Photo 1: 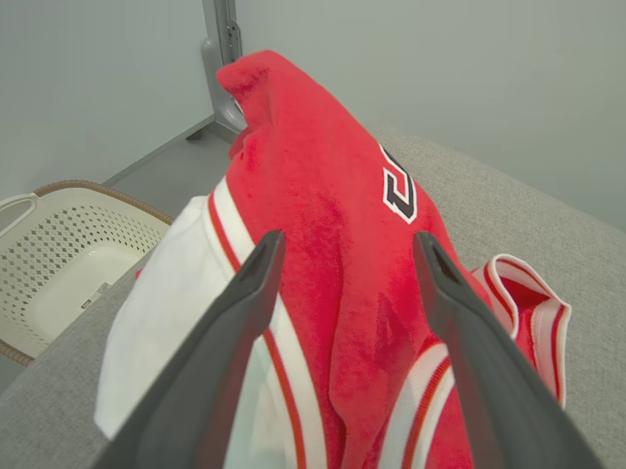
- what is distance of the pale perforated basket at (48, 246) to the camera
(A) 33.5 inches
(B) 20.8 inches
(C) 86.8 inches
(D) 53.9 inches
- B
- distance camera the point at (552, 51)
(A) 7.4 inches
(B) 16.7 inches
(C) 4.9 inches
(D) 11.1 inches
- B
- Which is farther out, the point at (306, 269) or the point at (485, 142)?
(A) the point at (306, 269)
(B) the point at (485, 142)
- B
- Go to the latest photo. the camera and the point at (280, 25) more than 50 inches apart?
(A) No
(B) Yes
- A
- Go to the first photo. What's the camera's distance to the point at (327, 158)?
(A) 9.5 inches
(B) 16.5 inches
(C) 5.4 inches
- C
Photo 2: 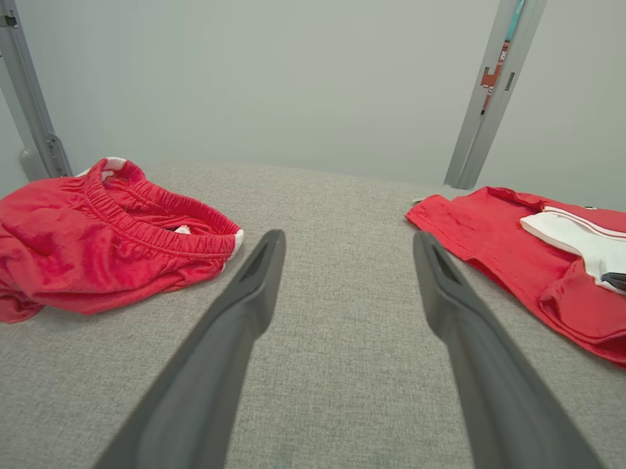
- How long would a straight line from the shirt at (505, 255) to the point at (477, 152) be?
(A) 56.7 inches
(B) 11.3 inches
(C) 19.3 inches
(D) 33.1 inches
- C
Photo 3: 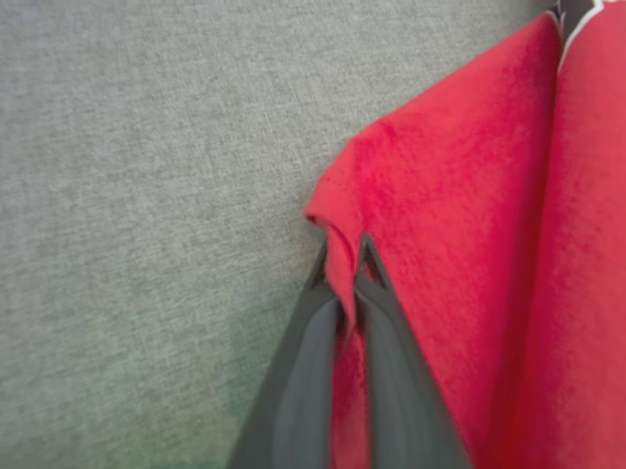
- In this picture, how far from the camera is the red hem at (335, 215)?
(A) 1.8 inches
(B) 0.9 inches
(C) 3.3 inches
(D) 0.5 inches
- C
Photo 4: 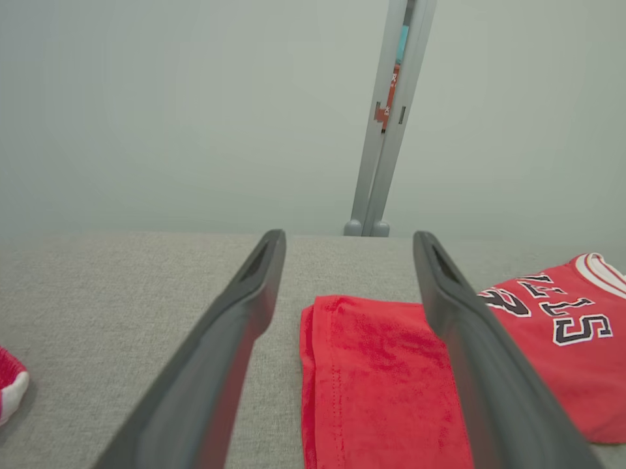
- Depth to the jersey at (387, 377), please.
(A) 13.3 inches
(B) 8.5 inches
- B
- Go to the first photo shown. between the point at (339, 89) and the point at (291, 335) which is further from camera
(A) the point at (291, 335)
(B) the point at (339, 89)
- B
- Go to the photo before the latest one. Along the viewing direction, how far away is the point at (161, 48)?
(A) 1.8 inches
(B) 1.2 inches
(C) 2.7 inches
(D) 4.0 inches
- D
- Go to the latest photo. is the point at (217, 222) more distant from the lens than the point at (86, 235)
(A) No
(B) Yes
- B
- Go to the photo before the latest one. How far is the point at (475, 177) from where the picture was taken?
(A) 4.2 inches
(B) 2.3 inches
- A
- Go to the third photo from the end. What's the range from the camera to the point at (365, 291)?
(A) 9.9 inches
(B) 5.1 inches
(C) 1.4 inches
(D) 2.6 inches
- A
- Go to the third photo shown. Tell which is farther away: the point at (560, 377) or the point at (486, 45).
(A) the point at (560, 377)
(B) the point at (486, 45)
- B
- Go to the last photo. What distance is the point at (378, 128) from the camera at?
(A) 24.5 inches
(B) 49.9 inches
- A
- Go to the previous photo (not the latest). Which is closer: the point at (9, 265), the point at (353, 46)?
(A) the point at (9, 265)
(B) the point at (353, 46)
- A
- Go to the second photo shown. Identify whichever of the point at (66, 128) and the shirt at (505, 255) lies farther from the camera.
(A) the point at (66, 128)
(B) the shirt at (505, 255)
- A
